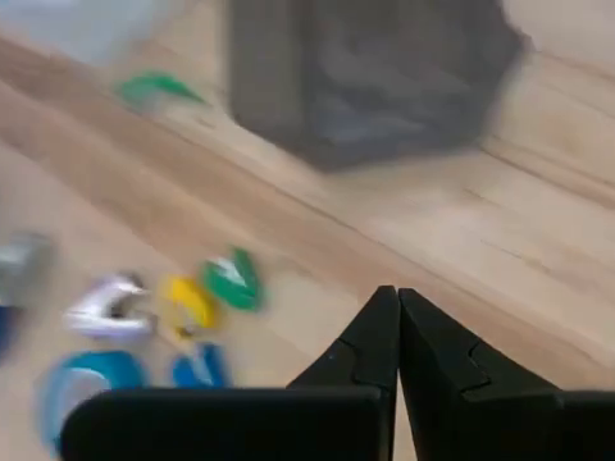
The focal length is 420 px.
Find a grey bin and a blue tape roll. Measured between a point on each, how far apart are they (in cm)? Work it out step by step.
Grey bin: pixel (367, 77), depth ≈ 27.4 cm
Blue tape roll: pixel (96, 372), depth ≈ 25.2 cm
Gap across the image ≈ 25.0 cm
Depth gap = 27.4 - 25.2 = 2.2 cm
Total distance = sqrt(gap across the image^2 + depth gap^2) = sqrt(25.0^2 + 2.2^2) = 25.1 cm
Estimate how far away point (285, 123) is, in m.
0.283
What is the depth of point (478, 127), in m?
0.247
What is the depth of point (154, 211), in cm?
29.6
